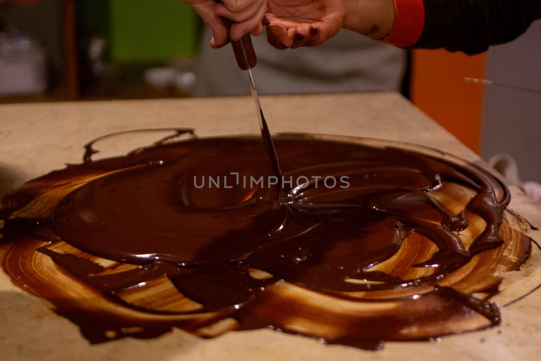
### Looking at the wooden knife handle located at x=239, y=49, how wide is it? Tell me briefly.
Best guess: 2.8cm.

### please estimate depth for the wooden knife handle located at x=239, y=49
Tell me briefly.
116.1cm, roughly.

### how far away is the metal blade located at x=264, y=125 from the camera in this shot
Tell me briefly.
Approximately 122.4cm.

